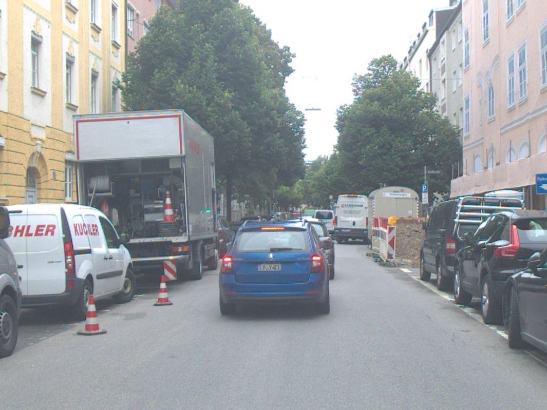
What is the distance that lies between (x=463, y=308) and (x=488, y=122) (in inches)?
1030

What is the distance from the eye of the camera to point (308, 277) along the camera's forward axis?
40.4ft

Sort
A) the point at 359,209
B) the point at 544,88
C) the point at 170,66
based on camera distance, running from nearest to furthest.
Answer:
the point at 544,88, the point at 170,66, the point at 359,209

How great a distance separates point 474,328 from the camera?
451 inches

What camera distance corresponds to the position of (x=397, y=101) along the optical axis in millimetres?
54377

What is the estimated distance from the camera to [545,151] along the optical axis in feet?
95.0

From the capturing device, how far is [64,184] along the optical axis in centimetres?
3268

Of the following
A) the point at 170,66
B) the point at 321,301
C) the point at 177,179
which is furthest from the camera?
the point at 170,66

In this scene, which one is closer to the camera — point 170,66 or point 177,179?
point 177,179

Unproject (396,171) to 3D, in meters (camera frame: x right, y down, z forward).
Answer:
(7.57, -1.95, 50.80)

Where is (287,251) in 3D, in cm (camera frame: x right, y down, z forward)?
(22, 66, 1237)

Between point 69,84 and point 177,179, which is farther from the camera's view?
point 69,84

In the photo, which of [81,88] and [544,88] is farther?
[81,88]

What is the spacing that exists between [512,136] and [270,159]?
1756 cm

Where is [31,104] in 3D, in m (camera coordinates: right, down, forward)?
(-8.36, -3.31, 29.07)

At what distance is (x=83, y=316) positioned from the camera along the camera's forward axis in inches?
513

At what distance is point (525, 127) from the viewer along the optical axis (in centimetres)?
3194

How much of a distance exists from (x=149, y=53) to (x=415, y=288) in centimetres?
2335

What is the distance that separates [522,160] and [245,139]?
40.4 feet

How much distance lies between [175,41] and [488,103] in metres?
14.8

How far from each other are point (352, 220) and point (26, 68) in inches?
878

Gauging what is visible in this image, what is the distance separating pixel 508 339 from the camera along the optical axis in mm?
10395

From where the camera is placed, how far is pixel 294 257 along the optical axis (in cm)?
1225
